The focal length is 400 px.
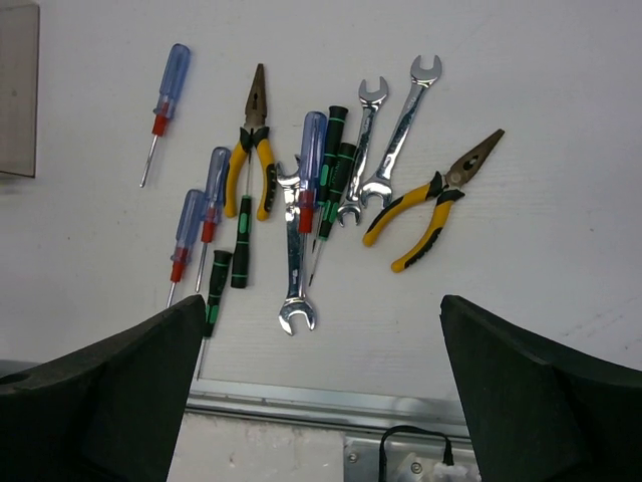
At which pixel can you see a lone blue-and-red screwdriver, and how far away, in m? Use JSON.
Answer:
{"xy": [167, 105], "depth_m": 0.430}

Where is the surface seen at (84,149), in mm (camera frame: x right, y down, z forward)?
(-291, -114, 472)

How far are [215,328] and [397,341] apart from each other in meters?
0.196

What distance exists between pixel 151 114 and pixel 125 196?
0.323 feet

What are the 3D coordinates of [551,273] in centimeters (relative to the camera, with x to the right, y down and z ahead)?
(20.0, 2.7, 34.7)

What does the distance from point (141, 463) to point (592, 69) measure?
42.2 cm

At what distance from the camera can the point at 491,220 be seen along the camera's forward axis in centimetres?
36.0

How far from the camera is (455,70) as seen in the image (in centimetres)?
36.7

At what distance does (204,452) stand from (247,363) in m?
0.111

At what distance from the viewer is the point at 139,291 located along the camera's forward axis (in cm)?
45.3

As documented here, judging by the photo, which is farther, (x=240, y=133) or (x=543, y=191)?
(x=240, y=133)

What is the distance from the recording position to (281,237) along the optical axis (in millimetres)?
410

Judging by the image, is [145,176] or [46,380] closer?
[46,380]

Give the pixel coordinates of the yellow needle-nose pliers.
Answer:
(266, 163)

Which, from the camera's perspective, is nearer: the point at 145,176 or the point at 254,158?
the point at 254,158

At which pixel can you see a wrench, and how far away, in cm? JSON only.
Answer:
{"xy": [292, 252], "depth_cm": 40.2}

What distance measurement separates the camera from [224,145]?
426 mm

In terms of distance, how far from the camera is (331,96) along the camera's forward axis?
1.301ft

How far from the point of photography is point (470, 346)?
0.118 m

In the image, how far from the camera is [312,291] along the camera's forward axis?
40.1cm
